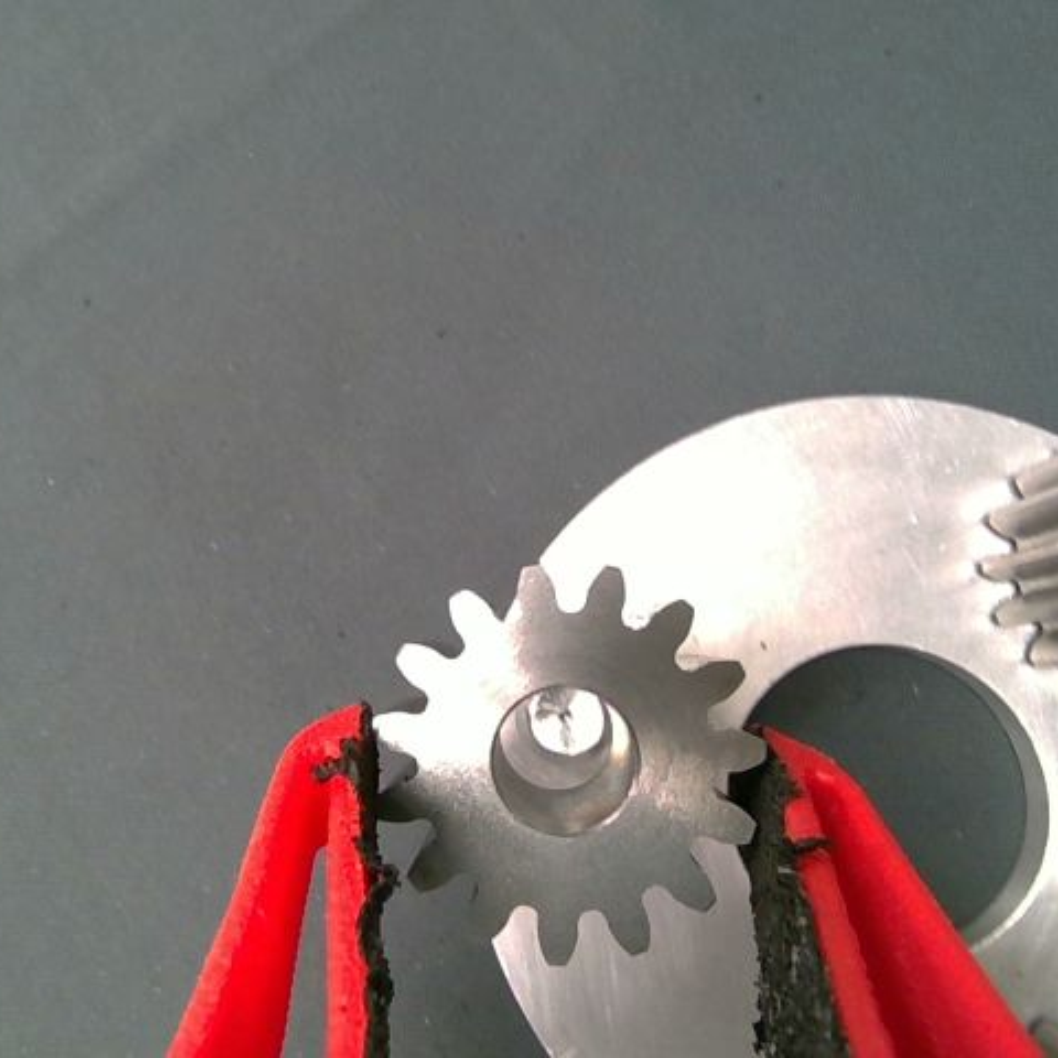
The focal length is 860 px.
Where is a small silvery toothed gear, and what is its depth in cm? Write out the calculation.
Position in the image: (541, 825)
Edges: (408, 680), (730, 841)
Size in the image = sqrt((730 - 408)**2 + (841 - 680)**2) = 360 px
Real size ~ 3.6 cm
Depth = focal length * real size / size in the image = 860 * 3.6 / 360 = 8.6 cm
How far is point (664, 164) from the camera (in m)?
0.163
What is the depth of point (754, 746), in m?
0.086
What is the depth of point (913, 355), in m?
0.153
